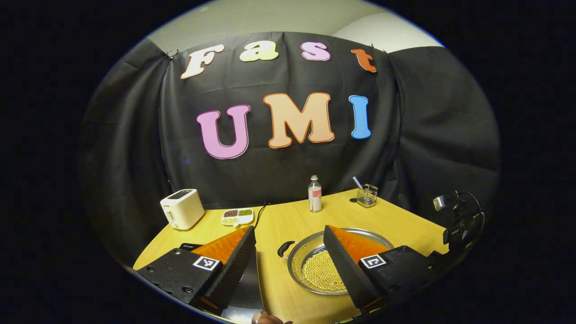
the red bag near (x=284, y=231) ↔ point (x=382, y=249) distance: red bag not found
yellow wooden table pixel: (x=288, y=220)
